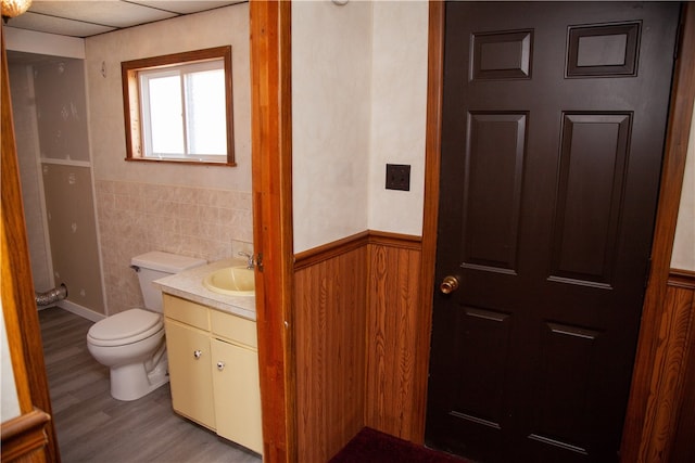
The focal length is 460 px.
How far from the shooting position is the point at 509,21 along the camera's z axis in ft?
5.71

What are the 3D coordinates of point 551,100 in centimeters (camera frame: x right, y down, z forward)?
(76, -49, 172)

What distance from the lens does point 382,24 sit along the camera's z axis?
79.7 inches

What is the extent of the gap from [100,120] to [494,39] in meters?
2.87

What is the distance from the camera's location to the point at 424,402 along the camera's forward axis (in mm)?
2211

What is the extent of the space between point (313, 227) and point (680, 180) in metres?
1.30

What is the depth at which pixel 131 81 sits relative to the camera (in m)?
3.15

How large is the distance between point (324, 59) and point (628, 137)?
114 centimetres

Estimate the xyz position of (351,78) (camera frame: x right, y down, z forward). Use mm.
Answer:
(16, -641, 1934)

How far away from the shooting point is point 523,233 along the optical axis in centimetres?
185

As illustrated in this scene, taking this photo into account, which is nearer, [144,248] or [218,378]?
[218,378]

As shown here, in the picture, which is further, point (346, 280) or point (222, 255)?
point (222, 255)

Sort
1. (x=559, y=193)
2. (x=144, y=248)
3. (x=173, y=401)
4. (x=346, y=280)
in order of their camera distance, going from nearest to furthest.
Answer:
(x=559, y=193) → (x=346, y=280) → (x=173, y=401) → (x=144, y=248)

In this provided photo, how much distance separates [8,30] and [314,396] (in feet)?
10.0

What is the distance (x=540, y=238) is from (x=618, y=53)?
2.30 feet

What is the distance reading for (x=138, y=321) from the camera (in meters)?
2.72

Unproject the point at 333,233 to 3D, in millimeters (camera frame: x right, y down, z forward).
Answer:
(-57, 9, 1954)

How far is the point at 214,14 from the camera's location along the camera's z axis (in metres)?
2.60

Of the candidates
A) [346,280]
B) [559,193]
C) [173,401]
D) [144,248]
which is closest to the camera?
[559,193]

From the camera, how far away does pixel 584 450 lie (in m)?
1.89

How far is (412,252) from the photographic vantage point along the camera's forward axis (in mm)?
2121

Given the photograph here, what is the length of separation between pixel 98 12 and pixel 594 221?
9.33 feet

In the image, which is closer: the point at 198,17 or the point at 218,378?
the point at 218,378
